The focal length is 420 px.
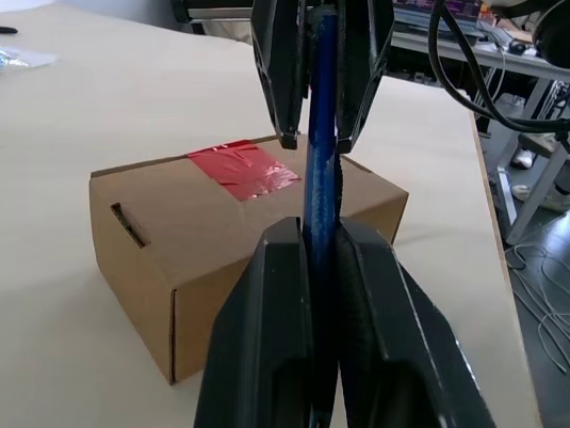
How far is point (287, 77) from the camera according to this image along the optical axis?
107 millimetres

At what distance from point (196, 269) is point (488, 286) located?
0.204 metres

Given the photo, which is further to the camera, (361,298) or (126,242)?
(126,242)

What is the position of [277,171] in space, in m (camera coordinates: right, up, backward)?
(-0.004, 0.023, -0.231)

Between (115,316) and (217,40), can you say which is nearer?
(115,316)

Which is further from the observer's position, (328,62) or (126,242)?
(126,242)

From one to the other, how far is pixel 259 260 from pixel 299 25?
0.071 metres

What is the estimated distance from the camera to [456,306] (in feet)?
0.827

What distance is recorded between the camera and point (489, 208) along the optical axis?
362mm

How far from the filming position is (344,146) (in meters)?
0.099

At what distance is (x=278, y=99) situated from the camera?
105 millimetres

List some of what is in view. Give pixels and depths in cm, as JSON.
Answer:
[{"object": "blue cutter", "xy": [319, 193], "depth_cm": 9.1}]

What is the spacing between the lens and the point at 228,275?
0.163 m

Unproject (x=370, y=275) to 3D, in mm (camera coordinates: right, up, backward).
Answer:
(14, -10, -68)

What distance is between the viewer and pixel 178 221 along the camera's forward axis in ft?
0.585

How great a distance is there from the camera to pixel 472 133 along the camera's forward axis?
20.65 inches

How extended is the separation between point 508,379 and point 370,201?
11.5 centimetres

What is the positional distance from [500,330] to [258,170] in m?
0.166
